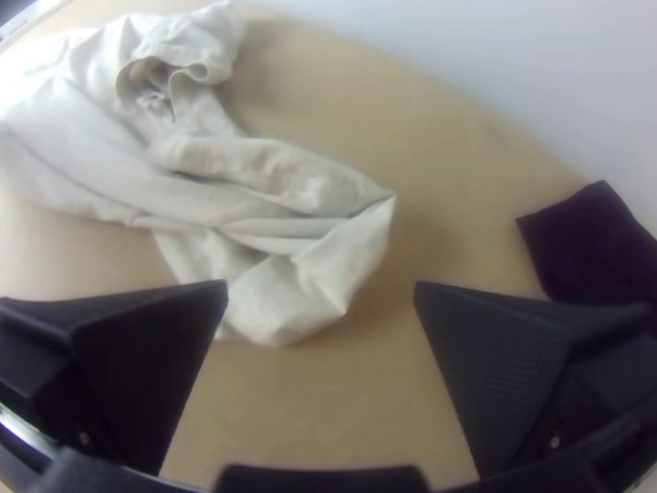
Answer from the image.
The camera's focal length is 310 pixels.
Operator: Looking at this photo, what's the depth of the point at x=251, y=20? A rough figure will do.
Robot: I'd say 13 inches.
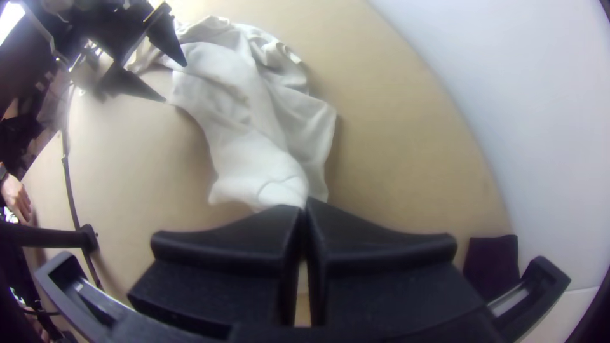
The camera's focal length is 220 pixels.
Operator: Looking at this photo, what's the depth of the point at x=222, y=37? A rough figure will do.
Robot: I'd say 11 inches.
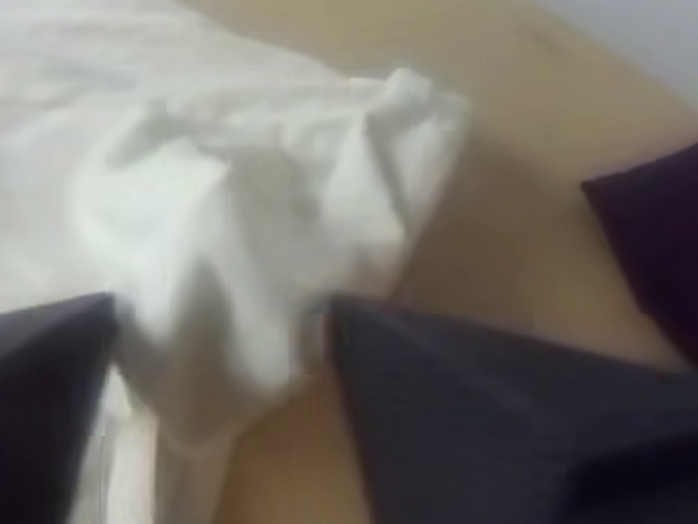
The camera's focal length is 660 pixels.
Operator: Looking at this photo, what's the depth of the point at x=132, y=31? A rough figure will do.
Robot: I'd say 10 inches.
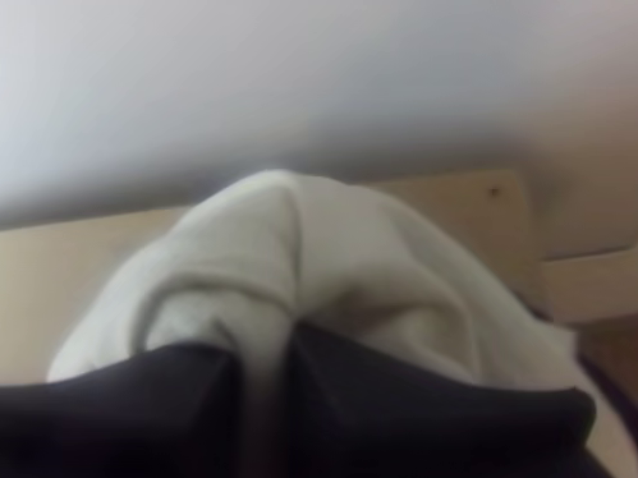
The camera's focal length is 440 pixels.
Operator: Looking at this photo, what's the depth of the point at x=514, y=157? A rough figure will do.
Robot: I'd say 17 inches.
